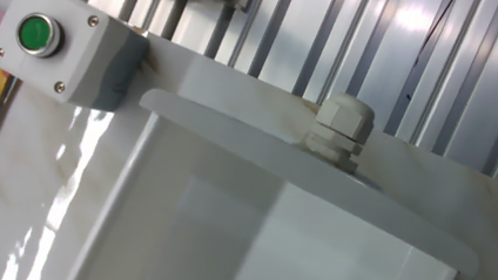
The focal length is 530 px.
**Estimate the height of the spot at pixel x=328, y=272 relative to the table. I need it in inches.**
4.2 inches.

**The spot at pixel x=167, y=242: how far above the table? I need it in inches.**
4.2 inches.

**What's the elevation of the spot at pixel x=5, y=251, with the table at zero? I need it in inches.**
0.0 inches.

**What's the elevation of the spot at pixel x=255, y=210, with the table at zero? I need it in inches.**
4.2 inches.

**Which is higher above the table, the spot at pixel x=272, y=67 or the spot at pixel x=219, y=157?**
The spot at pixel x=219, y=157.

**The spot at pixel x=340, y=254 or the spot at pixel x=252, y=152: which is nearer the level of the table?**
The spot at pixel x=340, y=254.

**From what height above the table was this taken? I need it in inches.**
16.6 inches.

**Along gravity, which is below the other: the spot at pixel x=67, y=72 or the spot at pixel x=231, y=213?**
The spot at pixel x=67, y=72.

